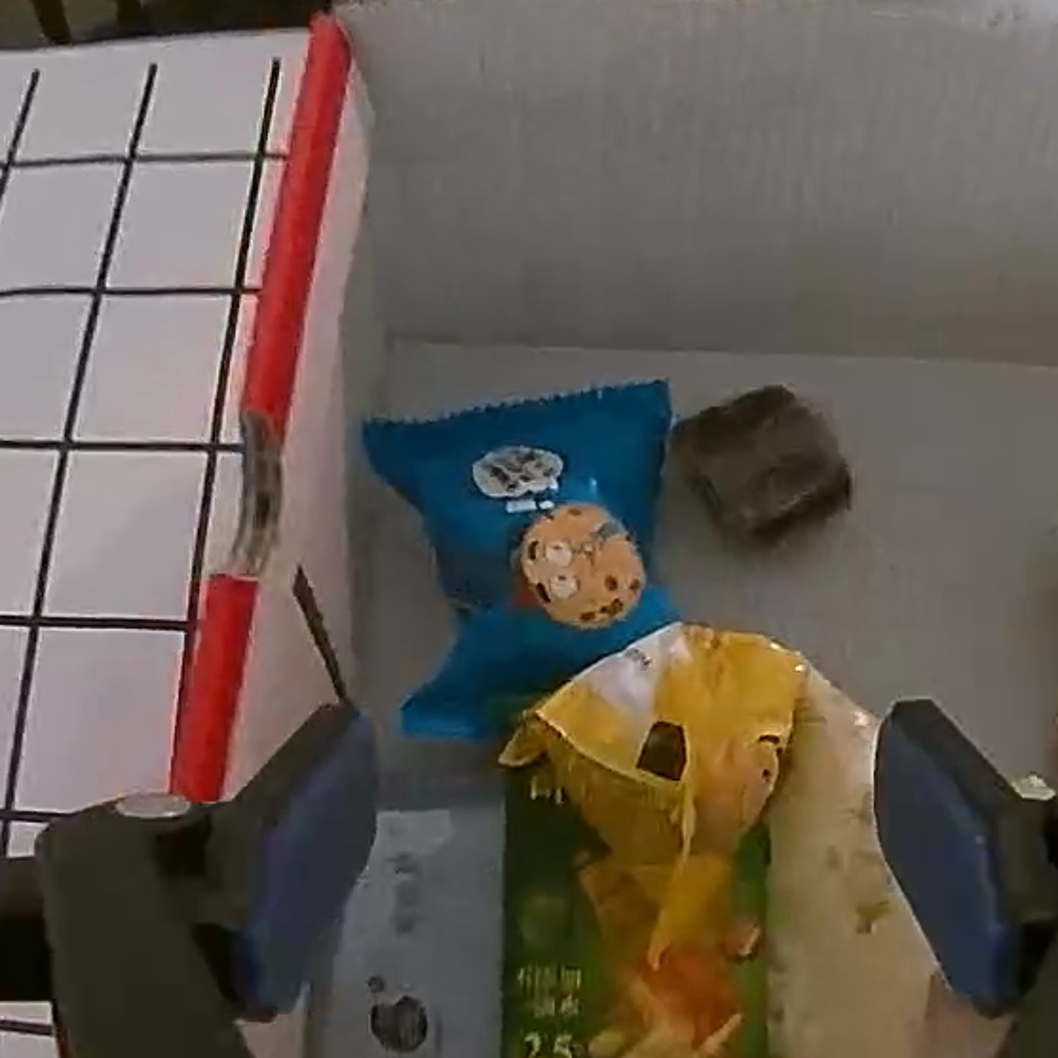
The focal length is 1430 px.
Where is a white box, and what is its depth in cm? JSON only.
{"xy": [834, 158], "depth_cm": 30.0}
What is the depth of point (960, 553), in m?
0.327
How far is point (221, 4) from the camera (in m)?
0.908
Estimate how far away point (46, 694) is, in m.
0.300
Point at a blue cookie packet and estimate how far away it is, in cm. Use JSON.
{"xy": [530, 547], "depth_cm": 27.7}
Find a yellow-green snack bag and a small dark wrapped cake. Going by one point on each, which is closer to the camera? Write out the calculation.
Yellow-green snack bag: at (644, 918), depth ≈ 24.0 cm
Small dark wrapped cake: at (768, 462), depth ≈ 31.5 cm
Comparison: 24.0 < 31.5
Answer: yellow-green snack bag
